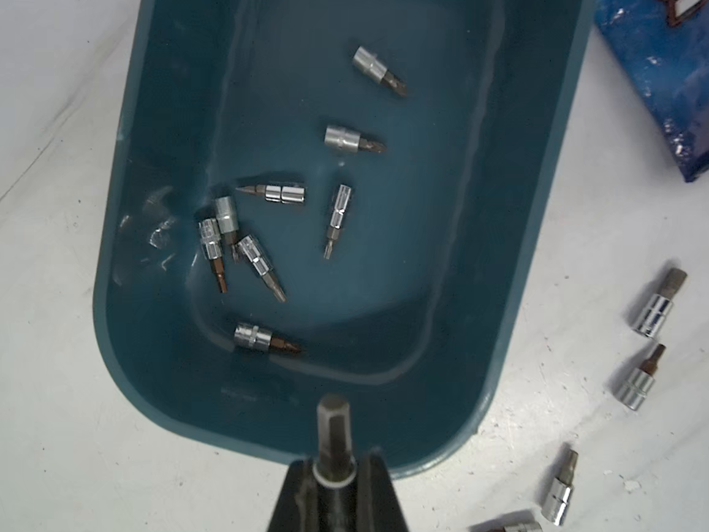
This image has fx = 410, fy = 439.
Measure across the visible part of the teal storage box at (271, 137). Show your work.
True size ≈ 16.2 cm
Edges: (122, 110), (548, 189)
Size in the image = √((548 − 122)² + (189 − 110)²) = 433 px
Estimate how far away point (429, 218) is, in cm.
21.8
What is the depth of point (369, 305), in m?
0.223
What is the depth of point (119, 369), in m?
0.168
